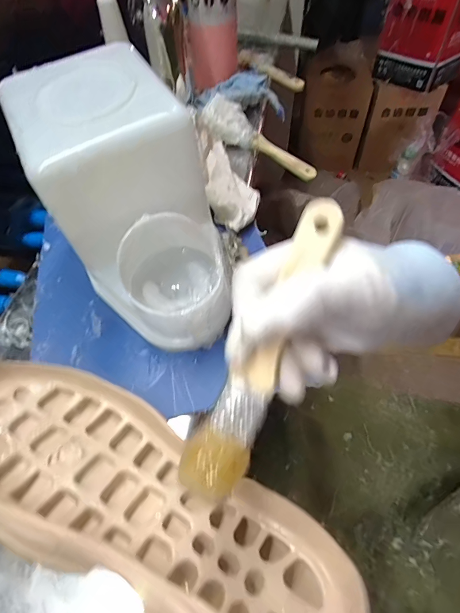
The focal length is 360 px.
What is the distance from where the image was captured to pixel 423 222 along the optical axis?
109.0 cm

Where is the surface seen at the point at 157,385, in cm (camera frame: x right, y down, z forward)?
(-6.7, 7.2, 32.9)

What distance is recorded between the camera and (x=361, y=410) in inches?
17.91

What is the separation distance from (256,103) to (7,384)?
1.796 ft

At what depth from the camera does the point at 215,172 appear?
0.458m

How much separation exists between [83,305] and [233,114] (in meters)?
0.356

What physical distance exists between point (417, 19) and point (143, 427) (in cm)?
160.1

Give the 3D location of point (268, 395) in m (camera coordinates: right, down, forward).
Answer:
(0.020, 0.047, 0.188)

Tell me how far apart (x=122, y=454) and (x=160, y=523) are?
0.060 m

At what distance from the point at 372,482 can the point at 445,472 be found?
78 millimetres

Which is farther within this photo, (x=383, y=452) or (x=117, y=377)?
(x=383, y=452)

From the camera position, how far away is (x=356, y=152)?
4.936 feet

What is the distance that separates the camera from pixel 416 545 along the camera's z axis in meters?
0.304

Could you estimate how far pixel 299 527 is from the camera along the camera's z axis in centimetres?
22.5

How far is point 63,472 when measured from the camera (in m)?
0.252

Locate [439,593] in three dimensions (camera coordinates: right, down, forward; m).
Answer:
(0.154, 0.210, 0.263)

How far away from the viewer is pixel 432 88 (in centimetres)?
129.5

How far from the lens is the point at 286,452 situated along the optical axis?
1.349 feet

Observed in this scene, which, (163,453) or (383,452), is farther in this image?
(383,452)

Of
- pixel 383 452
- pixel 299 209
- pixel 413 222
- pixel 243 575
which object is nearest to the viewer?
pixel 243 575

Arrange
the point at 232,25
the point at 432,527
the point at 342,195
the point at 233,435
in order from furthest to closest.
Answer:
the point at 342,195 > the point at 232,25 > the point at 432,527 > the point at 233,435

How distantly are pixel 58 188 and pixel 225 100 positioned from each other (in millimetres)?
350

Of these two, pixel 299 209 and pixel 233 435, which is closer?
pixel 233 435
